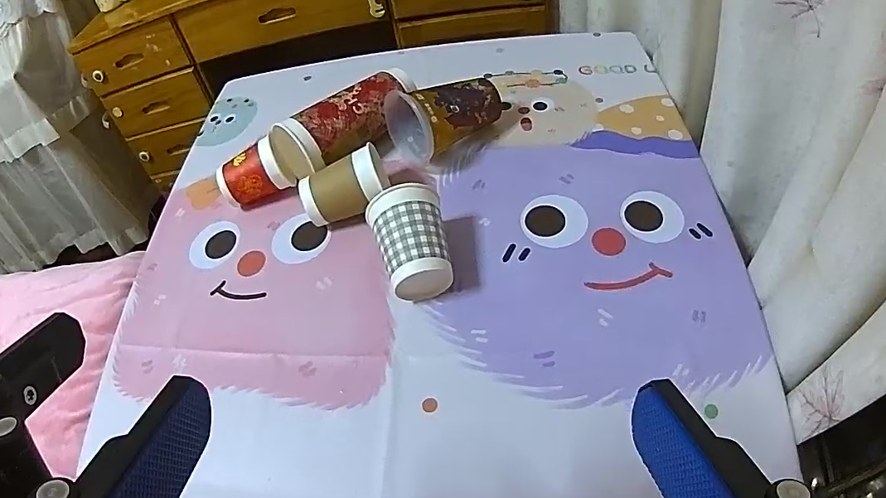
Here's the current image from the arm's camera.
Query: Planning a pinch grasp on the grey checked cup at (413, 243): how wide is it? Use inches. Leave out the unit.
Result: 2.6
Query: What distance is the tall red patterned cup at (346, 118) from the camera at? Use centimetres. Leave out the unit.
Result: 62.7
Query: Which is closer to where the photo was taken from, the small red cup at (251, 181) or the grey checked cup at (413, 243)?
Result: grey checked cup
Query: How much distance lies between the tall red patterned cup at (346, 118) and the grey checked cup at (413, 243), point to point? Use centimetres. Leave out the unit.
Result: 22.4
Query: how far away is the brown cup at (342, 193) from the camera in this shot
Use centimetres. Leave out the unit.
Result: 56.9
